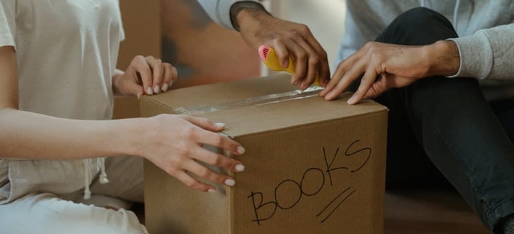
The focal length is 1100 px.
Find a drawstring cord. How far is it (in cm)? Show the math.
Location: (88, 174)
Opposite edges: (85, 199), (99, 158)
Size in the image = √((99 − 85)² + (199 − 158)²) = 43 px
Real size ≈ 6.9 cm
Distance = focal length × real size / size in the image = 1100 × 6.9 / 43 = 176.5 cm
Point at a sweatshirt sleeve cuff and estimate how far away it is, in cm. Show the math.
Location: (474, 55)
Opposite edges: (473, 34), (474, 77)
Size in the image = √((474 − 473)² + (77 − 34)²) = 43 px
Real size ≈ 6.2 cm
Distance = focal length × real size / size in the image = 1100 × 6.2 / 43 = 158.6 cm
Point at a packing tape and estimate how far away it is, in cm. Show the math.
Location: (250, 101)
Opposite edges: (175, 112), (322, 88)
Size in the image = √((322 − 175)² + (112 − 88)²) = 149 px
Real size ≈ 21.4 cm
Distance = focal length × real size / size in the image = 1100 × 21.4 / 149 = 158.0 cm
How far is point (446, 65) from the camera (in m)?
1.566
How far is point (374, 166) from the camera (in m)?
1.526
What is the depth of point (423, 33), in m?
1.666
